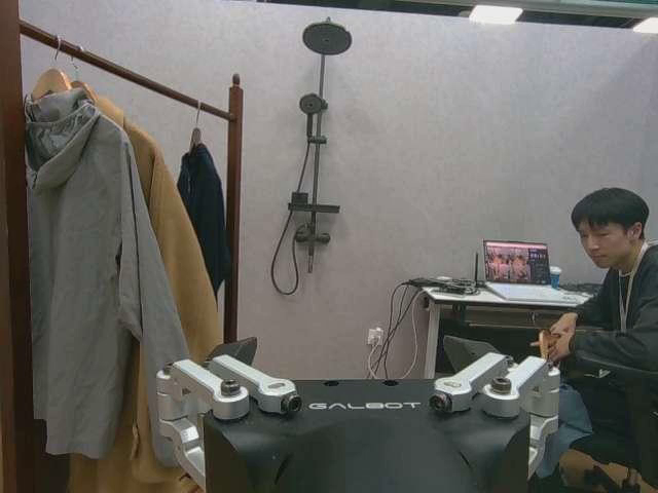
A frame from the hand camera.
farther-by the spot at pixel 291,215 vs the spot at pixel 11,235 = 1.53 m
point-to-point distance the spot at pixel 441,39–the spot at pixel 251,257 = 1.59 m
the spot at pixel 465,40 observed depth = 2.19 m
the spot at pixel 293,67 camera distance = 2.19 m
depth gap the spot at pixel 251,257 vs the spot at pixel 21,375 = 1.52 m
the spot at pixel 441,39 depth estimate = 2.19 m
